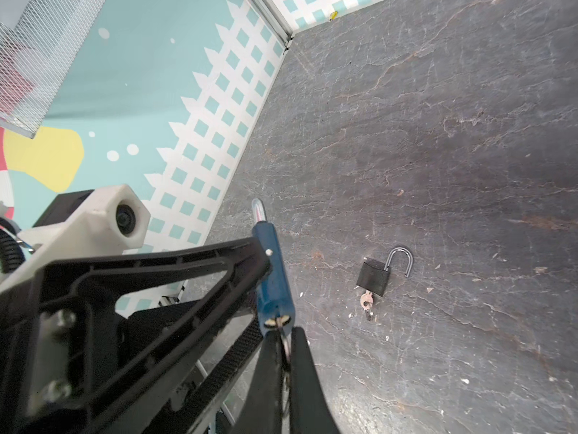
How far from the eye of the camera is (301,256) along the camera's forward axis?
38.1cm

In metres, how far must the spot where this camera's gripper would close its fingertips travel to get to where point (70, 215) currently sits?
0.134

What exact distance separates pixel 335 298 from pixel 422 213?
0.481 feet

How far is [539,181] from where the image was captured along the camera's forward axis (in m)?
0.232

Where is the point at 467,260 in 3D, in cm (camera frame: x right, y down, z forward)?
(18.1, 4.1, 24.9)

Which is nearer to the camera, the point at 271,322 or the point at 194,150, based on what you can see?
the point at 271,322

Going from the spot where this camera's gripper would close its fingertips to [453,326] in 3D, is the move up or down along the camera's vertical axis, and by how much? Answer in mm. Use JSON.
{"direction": "down", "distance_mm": 52}

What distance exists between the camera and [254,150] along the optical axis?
55.7cm

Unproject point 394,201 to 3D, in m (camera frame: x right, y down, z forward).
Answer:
(0.136, -0.019, 0.313)

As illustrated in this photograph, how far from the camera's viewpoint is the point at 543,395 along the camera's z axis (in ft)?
0.643

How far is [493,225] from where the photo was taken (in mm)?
244

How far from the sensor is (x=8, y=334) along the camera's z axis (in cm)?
7.5

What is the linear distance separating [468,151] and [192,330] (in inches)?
12.78

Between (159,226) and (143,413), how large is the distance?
0.571 m

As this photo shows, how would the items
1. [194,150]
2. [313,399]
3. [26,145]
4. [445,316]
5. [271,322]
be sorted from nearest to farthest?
[313,399]
[271,322]
[445,316]
[26,145]
[194,150]

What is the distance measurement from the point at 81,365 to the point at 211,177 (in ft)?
1.923

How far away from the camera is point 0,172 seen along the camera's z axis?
384 mm

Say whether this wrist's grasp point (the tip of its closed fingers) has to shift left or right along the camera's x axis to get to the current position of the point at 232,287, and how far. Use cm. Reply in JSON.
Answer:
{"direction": "left", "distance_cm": 1.8}

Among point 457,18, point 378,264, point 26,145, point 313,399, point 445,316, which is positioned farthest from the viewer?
point 26,145

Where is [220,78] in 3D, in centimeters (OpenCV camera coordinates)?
(-16.8, -31.9, 58.3)

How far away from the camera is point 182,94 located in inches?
21.06

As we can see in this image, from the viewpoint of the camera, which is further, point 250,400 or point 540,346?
point 540,346

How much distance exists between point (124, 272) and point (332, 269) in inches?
11.18

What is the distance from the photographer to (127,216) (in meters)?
0.153

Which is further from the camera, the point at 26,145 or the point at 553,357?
the point at 26,145

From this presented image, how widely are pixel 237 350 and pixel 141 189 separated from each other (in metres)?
0.522

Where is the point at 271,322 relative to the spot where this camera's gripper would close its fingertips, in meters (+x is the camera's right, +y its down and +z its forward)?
(-0.005, -0.009, 0.000)
